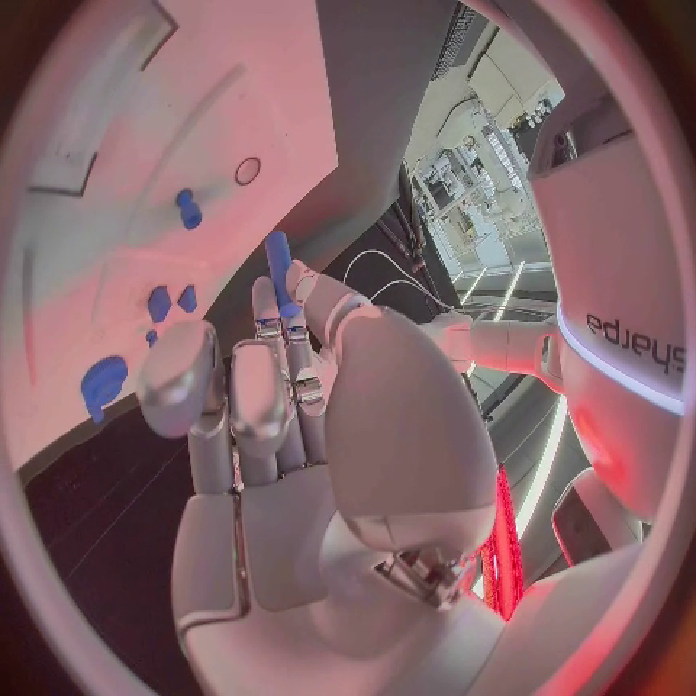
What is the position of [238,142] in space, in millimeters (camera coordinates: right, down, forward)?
(-70, -111, 95)

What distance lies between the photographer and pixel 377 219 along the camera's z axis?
2.021 ft

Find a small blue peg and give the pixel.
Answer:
(277, 264)

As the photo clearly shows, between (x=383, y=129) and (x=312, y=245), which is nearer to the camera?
(x=383, y=129)

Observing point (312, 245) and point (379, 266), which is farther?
point (379, 266)

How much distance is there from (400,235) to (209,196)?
26.49 inches

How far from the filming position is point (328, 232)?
398mm

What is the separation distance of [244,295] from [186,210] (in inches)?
9.87

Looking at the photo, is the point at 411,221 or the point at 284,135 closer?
the point at 284,135

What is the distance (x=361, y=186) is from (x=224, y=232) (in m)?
0.258

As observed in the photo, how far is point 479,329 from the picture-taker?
372 mm

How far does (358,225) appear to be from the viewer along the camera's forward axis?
509 millimetres

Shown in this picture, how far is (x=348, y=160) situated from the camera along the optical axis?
0.212 metres

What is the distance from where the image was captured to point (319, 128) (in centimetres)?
13.5

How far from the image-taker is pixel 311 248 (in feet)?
1.311

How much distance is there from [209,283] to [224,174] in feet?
0.422

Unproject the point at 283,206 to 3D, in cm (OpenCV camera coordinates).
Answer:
(-6.7, -13.1, 20.1)

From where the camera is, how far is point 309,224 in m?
0.296
